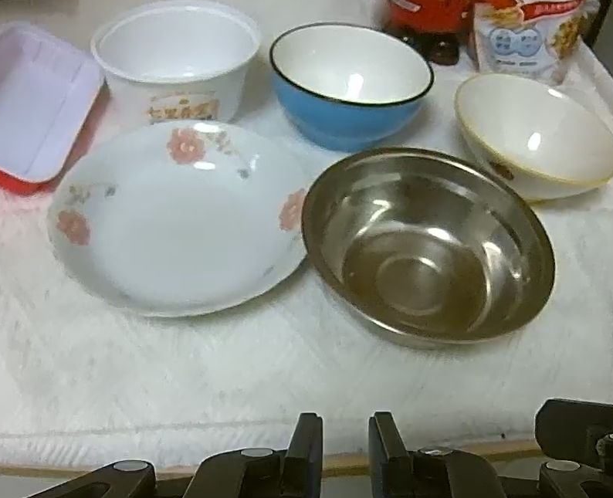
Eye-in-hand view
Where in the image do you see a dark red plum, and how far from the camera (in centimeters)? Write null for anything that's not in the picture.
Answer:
null
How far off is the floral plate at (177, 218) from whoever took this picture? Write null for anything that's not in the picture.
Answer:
41.4 cm
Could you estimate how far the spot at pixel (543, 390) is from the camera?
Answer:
35.3 cm
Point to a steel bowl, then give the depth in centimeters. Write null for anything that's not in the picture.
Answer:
(428, 249), 42.1 cm
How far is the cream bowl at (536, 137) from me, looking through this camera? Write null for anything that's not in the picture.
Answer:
51.0 cm
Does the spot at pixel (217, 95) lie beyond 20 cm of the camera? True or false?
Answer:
true
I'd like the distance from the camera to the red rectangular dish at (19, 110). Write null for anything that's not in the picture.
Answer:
46.7 cm
